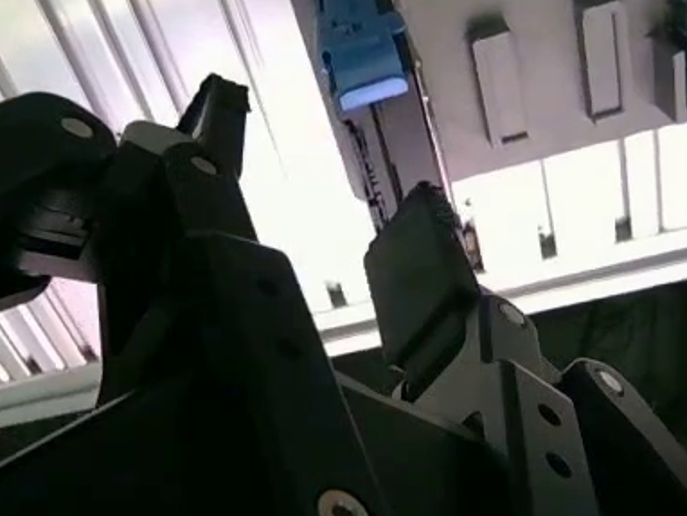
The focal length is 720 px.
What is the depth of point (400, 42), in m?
0.180
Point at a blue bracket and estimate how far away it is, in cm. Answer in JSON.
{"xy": [364, 67], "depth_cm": 17.1}
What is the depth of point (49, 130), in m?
0.099
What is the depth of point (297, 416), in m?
0.071
